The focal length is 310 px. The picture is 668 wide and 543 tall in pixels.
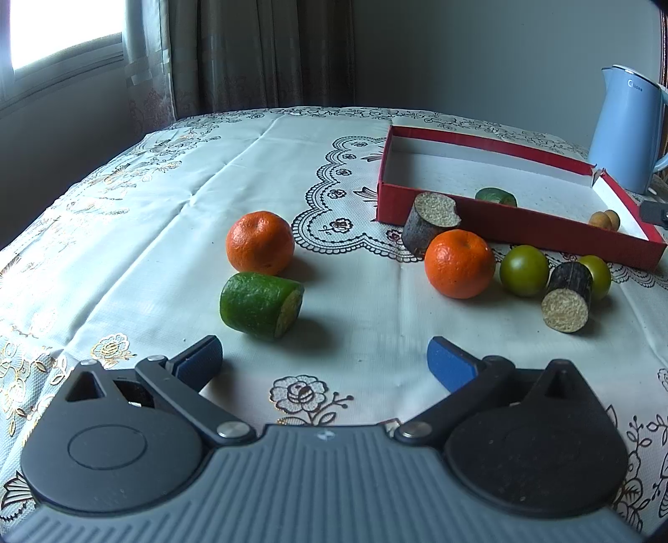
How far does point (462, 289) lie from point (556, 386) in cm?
9.7

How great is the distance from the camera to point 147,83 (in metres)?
0.59

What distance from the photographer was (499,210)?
20.2 centimetres

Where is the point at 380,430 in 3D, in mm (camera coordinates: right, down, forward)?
(12, 36, 61)

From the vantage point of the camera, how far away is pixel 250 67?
0.74 m

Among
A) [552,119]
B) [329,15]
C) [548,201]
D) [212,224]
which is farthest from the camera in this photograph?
[329,15]

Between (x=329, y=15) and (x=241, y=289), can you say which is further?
(x=329, y=15)

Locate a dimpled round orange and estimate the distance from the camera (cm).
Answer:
(259, 242), 18.1 cm

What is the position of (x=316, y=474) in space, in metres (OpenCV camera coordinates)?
(-0.002, 0.039, 0.048)

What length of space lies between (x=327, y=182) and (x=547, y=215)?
20.6 cm

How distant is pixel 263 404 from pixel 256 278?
2.45 inches

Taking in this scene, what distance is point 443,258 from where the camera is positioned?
17.1 centimetres

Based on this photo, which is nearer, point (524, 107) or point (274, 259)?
point (274, 259)

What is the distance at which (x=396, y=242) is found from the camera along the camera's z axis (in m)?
0.23

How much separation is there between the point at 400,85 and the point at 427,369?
1.25 meters

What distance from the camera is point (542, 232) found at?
0.667 ft

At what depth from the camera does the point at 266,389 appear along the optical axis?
13.7cm

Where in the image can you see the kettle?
[627,129]

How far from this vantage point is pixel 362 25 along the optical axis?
100.3cm
